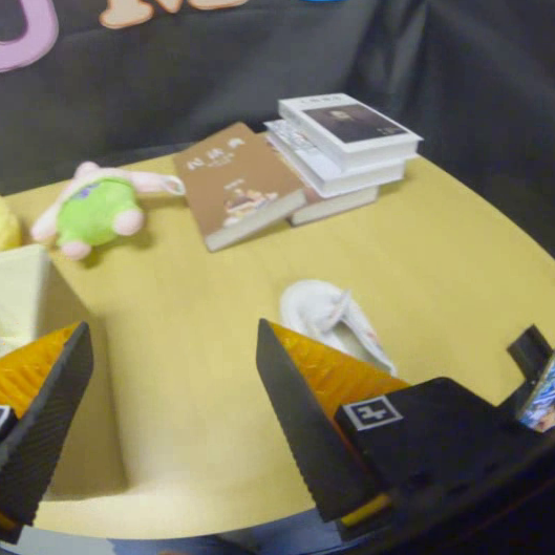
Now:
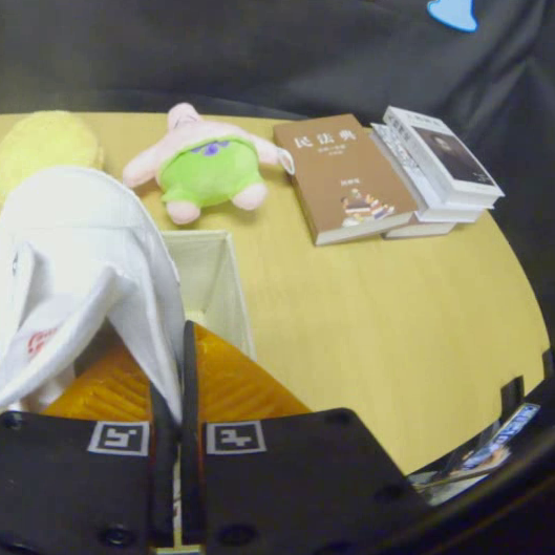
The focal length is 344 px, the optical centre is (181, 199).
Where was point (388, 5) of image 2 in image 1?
[254, 6]
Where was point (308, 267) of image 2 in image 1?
[205, 273]
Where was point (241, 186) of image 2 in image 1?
[113, 216]
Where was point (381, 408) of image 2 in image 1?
hidden
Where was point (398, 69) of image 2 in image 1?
[290, 63]
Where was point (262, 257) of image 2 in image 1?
[158, 273]
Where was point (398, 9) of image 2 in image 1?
[265, 6]
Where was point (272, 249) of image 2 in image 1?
[167, 266]
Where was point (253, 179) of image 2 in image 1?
[123, 208]
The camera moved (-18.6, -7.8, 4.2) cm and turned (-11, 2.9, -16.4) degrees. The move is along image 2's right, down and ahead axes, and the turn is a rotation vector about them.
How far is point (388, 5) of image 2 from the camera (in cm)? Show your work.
Same point in image 1: (254, 6)
Lens distortion: too large to triangulate
Depth by eye ≈ 57.9 cm
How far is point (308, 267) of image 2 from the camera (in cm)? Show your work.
Same point in image 1: (205, 273)
Lens distortion: too large to triangulate
Depth by eye ≈ 44.0 cm
